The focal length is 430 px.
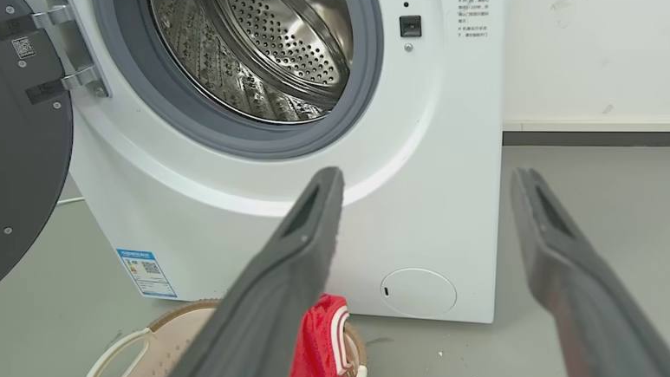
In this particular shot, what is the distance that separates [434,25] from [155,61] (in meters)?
0.379

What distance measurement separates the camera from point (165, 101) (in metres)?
0.596

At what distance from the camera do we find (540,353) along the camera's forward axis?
24.48 inches

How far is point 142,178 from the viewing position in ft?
2.150

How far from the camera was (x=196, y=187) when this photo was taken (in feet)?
2.141

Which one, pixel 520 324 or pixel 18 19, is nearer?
pixel 18 19

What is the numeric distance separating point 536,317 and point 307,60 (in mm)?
654

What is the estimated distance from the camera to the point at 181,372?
69mm

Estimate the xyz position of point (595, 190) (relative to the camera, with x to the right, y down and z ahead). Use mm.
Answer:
(583, 7, 887)

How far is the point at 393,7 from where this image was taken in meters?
0.428

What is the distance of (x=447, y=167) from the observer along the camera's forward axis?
0.498 meters

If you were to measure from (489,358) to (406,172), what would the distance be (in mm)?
333

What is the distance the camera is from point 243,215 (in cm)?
64.1

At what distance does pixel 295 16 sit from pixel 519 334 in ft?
2.328

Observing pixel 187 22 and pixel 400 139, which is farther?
pixel 187 22

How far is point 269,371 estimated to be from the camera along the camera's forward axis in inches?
2.92

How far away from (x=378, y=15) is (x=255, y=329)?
0.425 m

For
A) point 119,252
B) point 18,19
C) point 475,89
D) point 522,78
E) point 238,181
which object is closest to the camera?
point 475,89

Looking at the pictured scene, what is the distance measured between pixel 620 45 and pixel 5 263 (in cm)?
113.8

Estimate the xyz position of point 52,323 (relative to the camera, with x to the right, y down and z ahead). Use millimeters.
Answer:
(-503, 241, 886)

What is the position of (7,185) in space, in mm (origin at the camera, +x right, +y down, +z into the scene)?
(-360, -5, 542)

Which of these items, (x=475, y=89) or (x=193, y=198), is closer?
(x=475, y=89)

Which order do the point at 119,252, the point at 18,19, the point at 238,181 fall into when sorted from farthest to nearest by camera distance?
the point at 119,252 → the point at 238,181 → the point at 18,19
